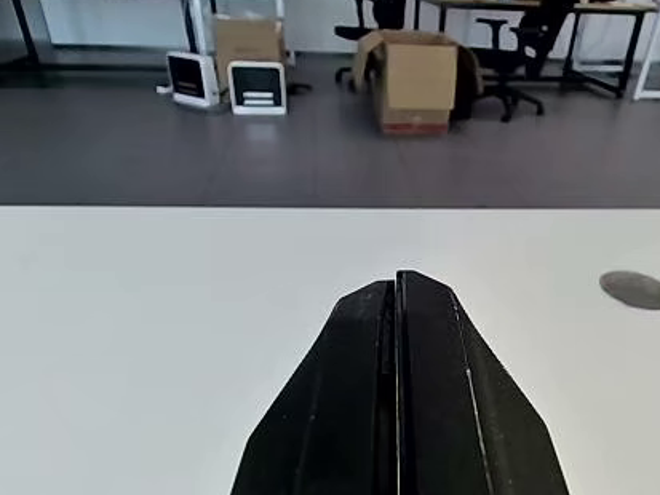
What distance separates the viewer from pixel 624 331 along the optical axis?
1.074 feet

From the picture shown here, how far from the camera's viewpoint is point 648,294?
0.36 meters

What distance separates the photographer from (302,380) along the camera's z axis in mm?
69

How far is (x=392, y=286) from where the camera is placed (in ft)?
0.30

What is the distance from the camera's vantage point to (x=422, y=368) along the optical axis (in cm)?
6.6

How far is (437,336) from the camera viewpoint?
7.1 cm

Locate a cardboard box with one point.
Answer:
(417, 80)
